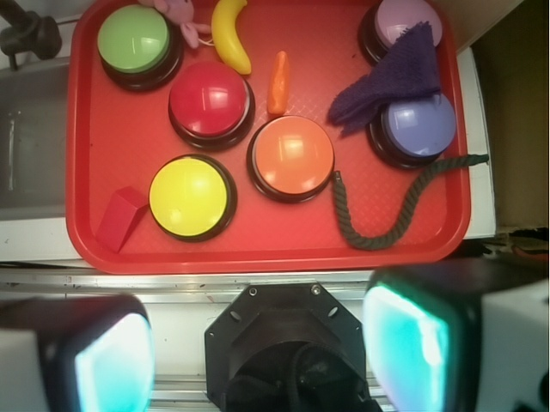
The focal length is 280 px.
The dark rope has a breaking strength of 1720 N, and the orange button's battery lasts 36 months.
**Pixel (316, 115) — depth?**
12 inches

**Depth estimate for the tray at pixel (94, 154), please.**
11 inches

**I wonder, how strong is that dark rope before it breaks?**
The dark rope has a breaking strength of 1720 N.

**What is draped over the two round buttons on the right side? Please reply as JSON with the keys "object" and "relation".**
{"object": "purple cloth", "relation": "on top of the two round buttons"}

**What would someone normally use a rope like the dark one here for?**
A rope is normally used for tying, pulling or securing things.

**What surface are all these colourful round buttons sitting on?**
They are sitting on a red tray with raised edges.

